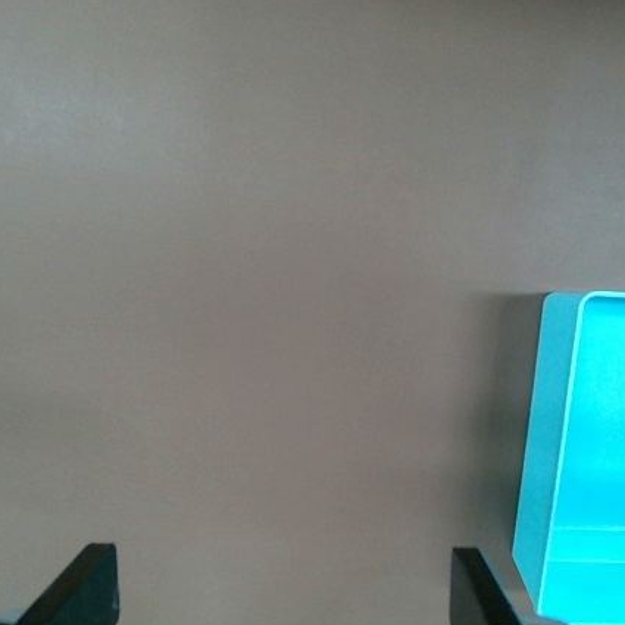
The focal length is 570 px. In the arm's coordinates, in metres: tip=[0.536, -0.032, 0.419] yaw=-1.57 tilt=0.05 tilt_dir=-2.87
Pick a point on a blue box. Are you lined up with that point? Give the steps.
Blue box: at (546, 438)
Spot straight below the gripper: (306, 340)
Error right in the picture ≈ 0.232 m
Error up in the picture ≈ -0.093 m
Picture right, in the arm's axes = (cos(yaw), sin(yaw)) = (cos(-1.57), sin(-1.57)) = (0.001, -1.000)
Picture up, in the arm's axes = (-sin(yaw), cos(yaw)) = (1.000, 0.001)
Move = error right × picture right + error up × picture up = 0.232 × (0.001, -1.000) + (-0.093) × (1.000, 0.001) = (-0.093, -0.232) m
New position = tip + move = (0.536, -0.032) + (-0.093, -0.232) = (0.443, -0.264) m
Length of the move = √((-0.093)² + (-0.232)²) = 0.250 m
Lined up (within 0.02 m)? 0.250 ≥ 0.02, so no
